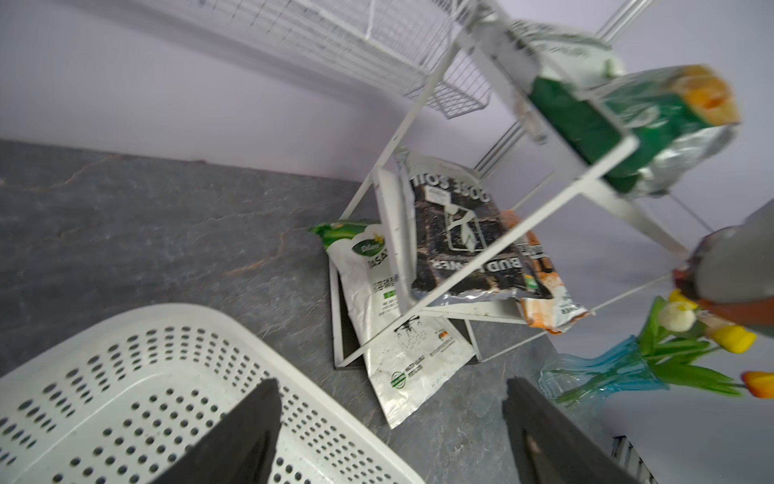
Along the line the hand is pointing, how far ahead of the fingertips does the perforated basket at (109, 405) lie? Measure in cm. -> 8.7 cm.
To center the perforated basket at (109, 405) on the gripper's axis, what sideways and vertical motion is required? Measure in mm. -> You'd move 244 mm to the left and 140 mm down.
